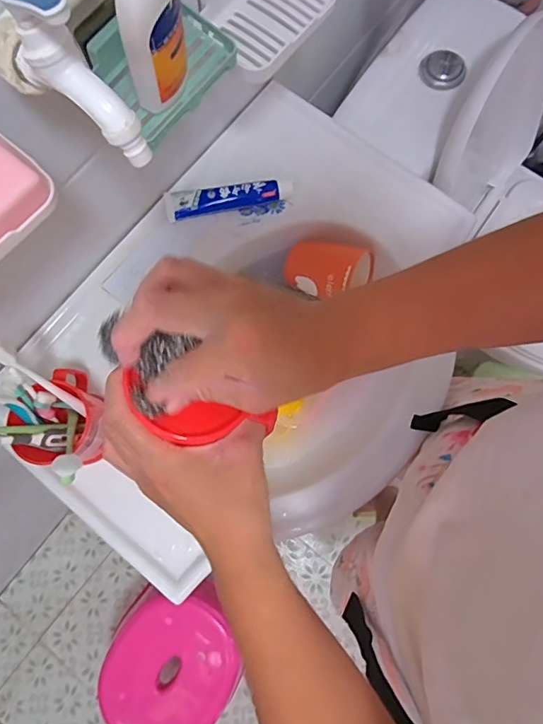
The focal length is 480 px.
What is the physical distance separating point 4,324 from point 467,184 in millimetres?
957

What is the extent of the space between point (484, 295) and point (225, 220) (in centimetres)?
44.0

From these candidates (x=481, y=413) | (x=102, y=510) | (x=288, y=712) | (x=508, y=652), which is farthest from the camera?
(x=102, y=510)

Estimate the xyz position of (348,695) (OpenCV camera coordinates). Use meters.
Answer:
(0.043, 0.189, 0.280)

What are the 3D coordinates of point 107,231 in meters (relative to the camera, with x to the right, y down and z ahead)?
(-0.204, -0.162, 0.579)

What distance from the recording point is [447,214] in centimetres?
63.8

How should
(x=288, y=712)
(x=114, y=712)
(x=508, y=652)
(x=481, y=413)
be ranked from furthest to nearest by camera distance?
(x=114, y=712), (x=481, y=413), (x=288, y=712), (x=508, y=652)

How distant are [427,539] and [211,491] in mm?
170

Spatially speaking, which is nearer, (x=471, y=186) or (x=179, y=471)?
(x=179, y=471)

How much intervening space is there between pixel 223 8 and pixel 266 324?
41.3cm

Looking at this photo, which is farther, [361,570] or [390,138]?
[390,138]

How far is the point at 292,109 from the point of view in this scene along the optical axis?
66.5 cm

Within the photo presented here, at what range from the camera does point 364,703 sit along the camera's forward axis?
0.936ft

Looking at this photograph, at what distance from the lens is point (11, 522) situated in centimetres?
127.1

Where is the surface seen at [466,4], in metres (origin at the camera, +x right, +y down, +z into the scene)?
(0.328, -0.603, 0.788)

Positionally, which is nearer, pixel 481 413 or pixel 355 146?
pixel 481 413

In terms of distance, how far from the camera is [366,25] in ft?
2.726

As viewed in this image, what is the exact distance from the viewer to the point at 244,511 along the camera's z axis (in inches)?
11.66

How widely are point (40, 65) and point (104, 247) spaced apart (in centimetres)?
34.8

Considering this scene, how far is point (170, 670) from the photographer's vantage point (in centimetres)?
101.0

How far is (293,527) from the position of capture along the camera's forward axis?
22.07 inches

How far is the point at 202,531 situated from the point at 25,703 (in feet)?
4.385

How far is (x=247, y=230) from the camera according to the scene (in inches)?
25.35
